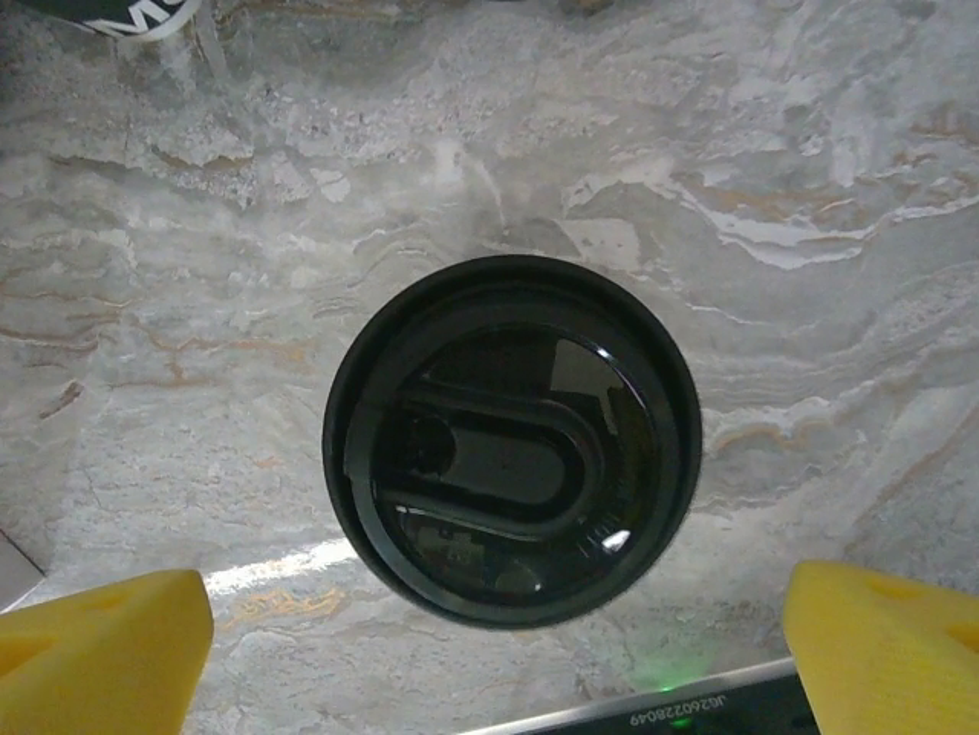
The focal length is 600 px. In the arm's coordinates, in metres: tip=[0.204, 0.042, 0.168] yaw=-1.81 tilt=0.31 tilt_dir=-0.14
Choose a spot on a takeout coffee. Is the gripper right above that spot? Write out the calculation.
Takeout coffee: pixel (511, 440)
Spot straight below the gripper: (501, 511)
Gap right in the picture: about 0.002 m
Gap up in the picture: about 0.016 m
Picture right, in the arm's axes = (cos(yaw), sin(yaw)) = (cos(-1.81), sin(-1.81)) = (-0.237, -0.972)
Picture up, in the arm's axes = (-sin(yaw), cos(yaw)) = (0.972, -0.237)
Move = gap right * picture right + gap up * picture up = 0.002 * (-0.237, -0.972) + 0.016 * (0.972, -0.237) = (0.015, -0.006) m
Goal = tip + move = (0.204, 0.042) + (0.015, -0.006) = (0.219, 0.036) m
Distance to move = sqrt(0.015^2 + (-0.006)^2) = 0.016 m
Lined up (within 0.02 m)? 0.016 < 0.02, so yes
